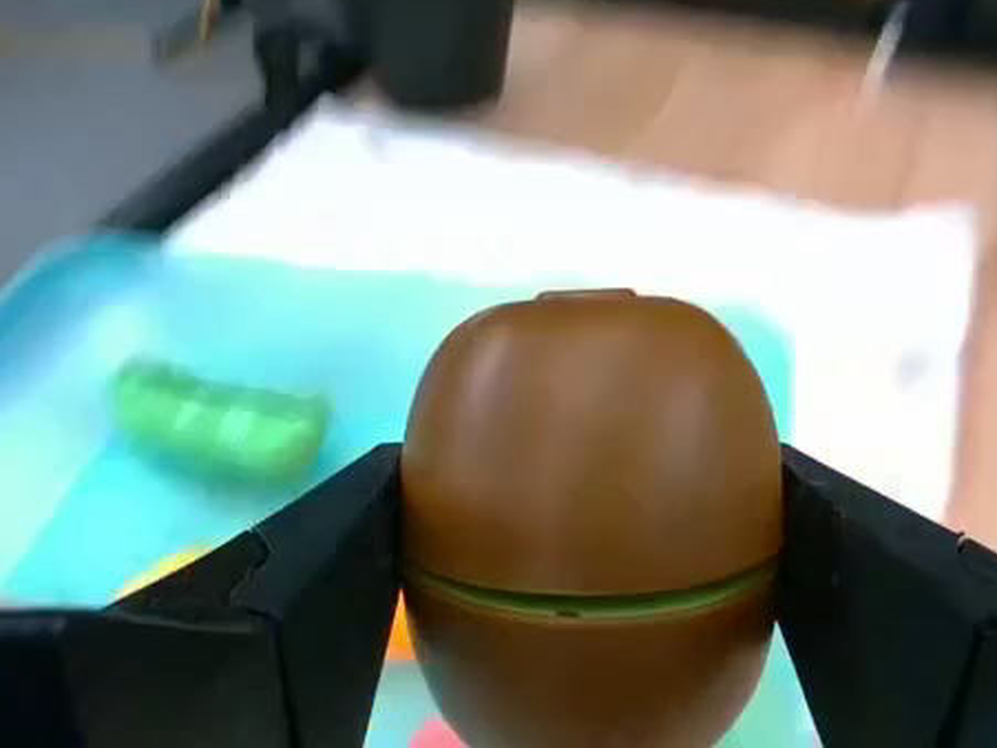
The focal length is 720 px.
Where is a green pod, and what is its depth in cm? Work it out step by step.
Position in the image: (239, 430)
Opposite edges: (205, 470), (224, 383)
Size in pixels = √((224 − 205)² + (470 − 383)²) = 89 px
True size ≈ 3.1 cm
Depth = focal length × true size ÷ size in pixels = 720 × 3.1 ÷ 89 = 25.1 cm
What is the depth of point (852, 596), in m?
0.078
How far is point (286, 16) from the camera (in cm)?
47.1
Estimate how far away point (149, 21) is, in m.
2.631
